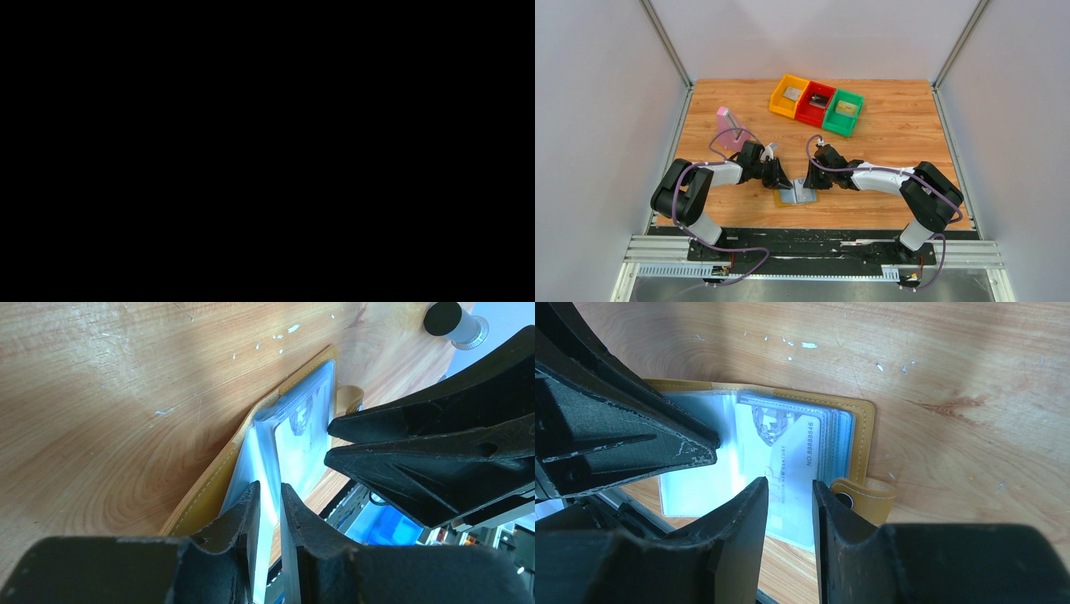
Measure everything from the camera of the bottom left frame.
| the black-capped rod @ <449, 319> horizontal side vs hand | right |
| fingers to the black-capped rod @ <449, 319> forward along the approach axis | 215 millimetres |
